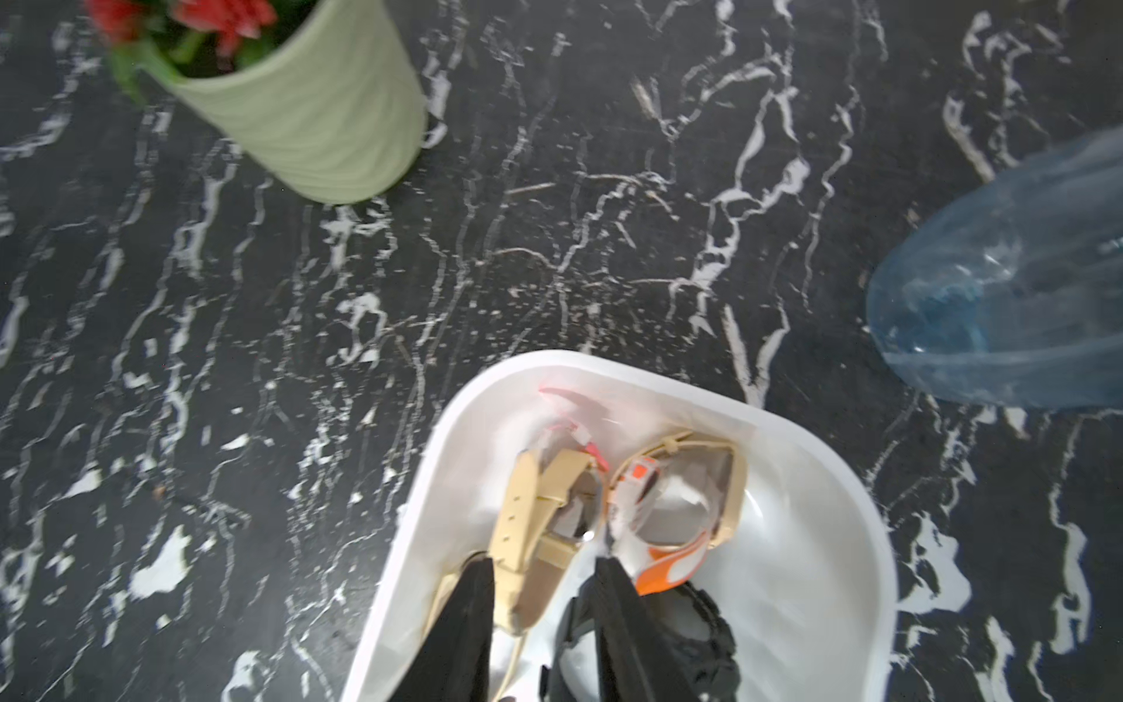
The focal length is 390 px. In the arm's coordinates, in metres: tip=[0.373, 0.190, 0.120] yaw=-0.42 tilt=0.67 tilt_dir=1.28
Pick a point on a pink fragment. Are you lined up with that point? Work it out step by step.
Pink fragment: at (591, 450)
Going straight down, the gripper lands at: (578, 516)
Offset right in the picture ≈ 0.007 m
Offset up in the picture ≈ 0.027 m
Picture right, in the arm's axes = (cos(yaw), sin(yaw)) = (cos(-0.42), sin(-0.42)) = (0.913, -0.408)
Picture up, in the arm's axes = (-sin(yaw), cos(yaw)) = (0.408, 0.913)
Move = offset right × picture right + offset up × picture up = 0.007 × (0.913, -0.408) + 0.027 × (0.408, 0.913) = (0.017, 0.022) m
Target = tip + move = (0.373, 0.190) + (0.017, 0.022) = (0.390, 0.212) m
Distance to move = √(0.017² + 0.022²) = 0.028 m
Lined up (within 0.02 m)? 0.028 ≥ 0.02, so no
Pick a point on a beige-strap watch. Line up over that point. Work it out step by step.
Beige-strap watch: at (522, 516)
Going straight down, the gripper lands at: (578, 516)
Offset right in the picture ≈ -0.020 m
Offset up in the picture ≈ 0.004 m
Picture right, in the arm's axes = (cos(yaw), sin(yaw)) = (cos(-0.42), sin(-0.42)) = (0.913, -0.408)
Picture up, in the arm's axes = (-sin(yaw), cos(yaw)) = (0.408, 0.913)
Move = offset right × picture right + offset up × picture up = -0.020 × (0.913, -0.408) + 0.004 × (0.408, 0.913) = (-0.017, 0.012) m
Target = tip + move = (0.373, 0.190) + (-0.017, 0.012) = (0.356, 0.202) m
Distance to move = √((-0.017)² + 0.012²) = 0.021 m
Lined up already (within 0.02 m)? 0.021 ≥ 0.02, so no
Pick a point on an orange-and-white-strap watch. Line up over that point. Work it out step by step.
Orange-and-white-strap watch: at (662, 562)
Going straight down, the gripper lands at: (578, 516)
Offset right in the picture ≈ 0.035 m
Offset up in the picture ≈ -0.014 m
Picture right, in the arm's axes = (cos(yaw), sin(yaw)) = (cos(-0.42), sin(-0.42)) = (0.913, -0.408)
Picture up, in the arm's axes = (-sin(yaw), cos(yaw)) = (0.408, 0.913)
Move = offset right × picture right + offset up × picture up = 0.035 × (0.913, -0.408) + (-0.014) × (0.408, 0.913) = (0.026, -0.027) m
Target = tip + move = (0.373, 0.190) + (0.026, -0.027) = (0.399, 0.163) m
Distance to move = √(0.026² + (-0.027)²) = 0.037 m
Lined up already (within 0.02 m)? 0.037 ≥ 0.02, so no
